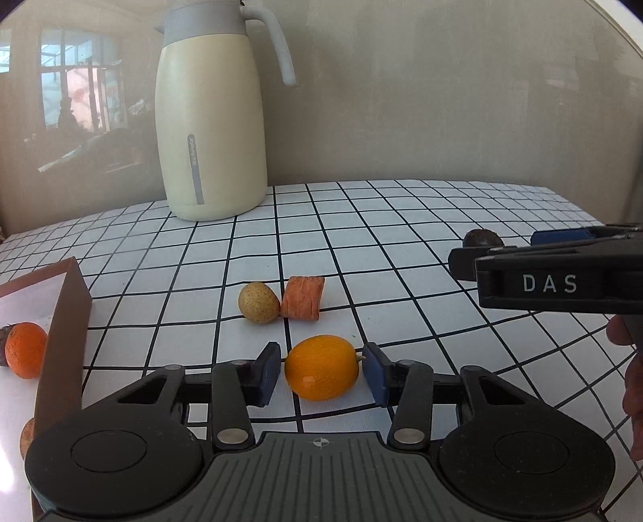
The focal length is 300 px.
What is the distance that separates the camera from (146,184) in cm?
40.7

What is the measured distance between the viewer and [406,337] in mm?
185

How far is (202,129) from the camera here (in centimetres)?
26.5

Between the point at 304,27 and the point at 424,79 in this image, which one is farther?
the point at 424,79

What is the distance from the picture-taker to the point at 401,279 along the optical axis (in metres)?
0.24

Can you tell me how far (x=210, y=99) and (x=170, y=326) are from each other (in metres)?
0.23

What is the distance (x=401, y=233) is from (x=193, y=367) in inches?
9.07

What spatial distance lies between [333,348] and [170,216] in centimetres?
31.3

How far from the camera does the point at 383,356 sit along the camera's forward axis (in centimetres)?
12.1

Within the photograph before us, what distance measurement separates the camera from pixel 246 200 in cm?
33.4

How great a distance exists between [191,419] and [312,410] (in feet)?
0.21

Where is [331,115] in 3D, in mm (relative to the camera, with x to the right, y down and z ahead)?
(15, -241, 403)

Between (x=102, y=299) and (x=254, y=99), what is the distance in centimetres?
26.0

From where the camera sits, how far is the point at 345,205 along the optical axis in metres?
0.36

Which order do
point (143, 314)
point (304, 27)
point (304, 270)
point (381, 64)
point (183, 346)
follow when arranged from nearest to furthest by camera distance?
point (183, 346) → point (143, 314) → point (304, 270) → point (304, 27) → point (381, 64)

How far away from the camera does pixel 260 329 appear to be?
0.630ft

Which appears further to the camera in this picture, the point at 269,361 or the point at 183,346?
the point at 183,346

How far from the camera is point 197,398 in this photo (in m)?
0.09

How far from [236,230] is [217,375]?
240 millimetres

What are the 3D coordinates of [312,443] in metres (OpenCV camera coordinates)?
(-0.002, 0.037, 0.059)

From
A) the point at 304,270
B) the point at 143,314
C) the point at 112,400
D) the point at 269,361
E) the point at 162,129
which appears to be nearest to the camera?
the point at 112,400

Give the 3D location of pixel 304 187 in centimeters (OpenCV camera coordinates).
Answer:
(-2.4, -12.8, 41.5)

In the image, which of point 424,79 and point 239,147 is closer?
point 239,147
